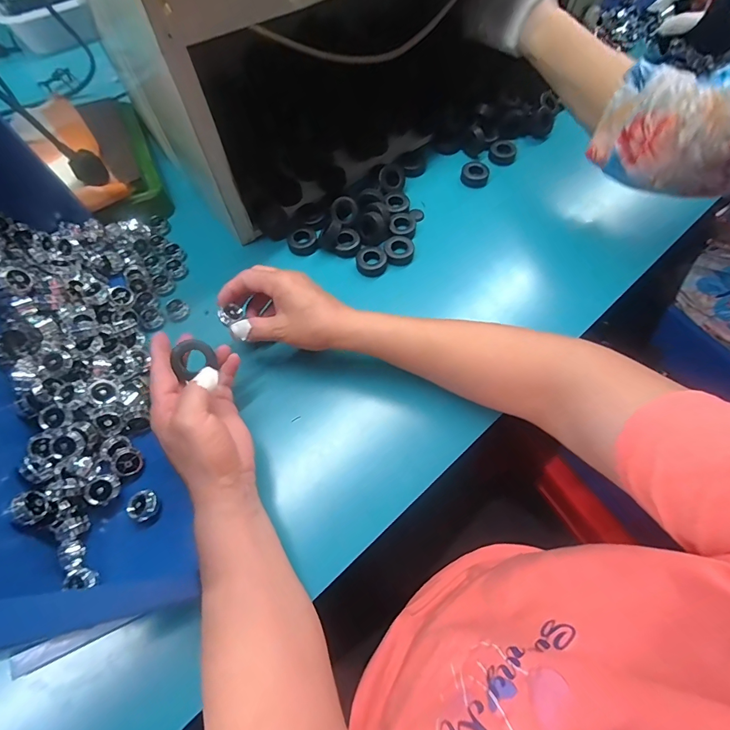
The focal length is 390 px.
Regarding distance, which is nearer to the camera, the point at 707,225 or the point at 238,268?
the point at 238,268

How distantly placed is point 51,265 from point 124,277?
2.61 inches

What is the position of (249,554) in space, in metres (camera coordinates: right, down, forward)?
(-0.087, 0.143, 0.292)

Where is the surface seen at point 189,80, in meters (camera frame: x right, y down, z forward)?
(-0.151, -0.245, 0.335)

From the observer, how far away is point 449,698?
0.265m

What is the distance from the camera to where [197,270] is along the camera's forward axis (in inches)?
19.09

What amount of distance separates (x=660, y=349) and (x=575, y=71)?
0.475 metres

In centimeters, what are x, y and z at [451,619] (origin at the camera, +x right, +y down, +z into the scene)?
(7.9, 23.0, 35.2)

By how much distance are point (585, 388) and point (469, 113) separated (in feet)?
1.585

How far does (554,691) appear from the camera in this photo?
21.5 cm

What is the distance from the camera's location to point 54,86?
2.109 ft

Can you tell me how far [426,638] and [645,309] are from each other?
2.124 feet

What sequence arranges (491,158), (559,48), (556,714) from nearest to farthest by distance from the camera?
1. (556,714)
2. (559,48)
3. (491,158)

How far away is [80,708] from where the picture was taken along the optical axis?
29.7 cm

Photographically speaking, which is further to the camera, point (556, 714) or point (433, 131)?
point (433, 131)

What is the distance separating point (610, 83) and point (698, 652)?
20.36 inches

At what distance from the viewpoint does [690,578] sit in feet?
0.661

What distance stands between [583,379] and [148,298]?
1.494 ft

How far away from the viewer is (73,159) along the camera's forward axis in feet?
1.450

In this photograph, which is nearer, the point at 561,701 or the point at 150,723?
the point at 561,701

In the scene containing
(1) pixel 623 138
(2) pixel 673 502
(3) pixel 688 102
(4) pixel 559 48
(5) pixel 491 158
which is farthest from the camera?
(5) pixel 491 158

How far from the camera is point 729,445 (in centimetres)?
22.0

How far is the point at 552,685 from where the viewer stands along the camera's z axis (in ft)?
0.716
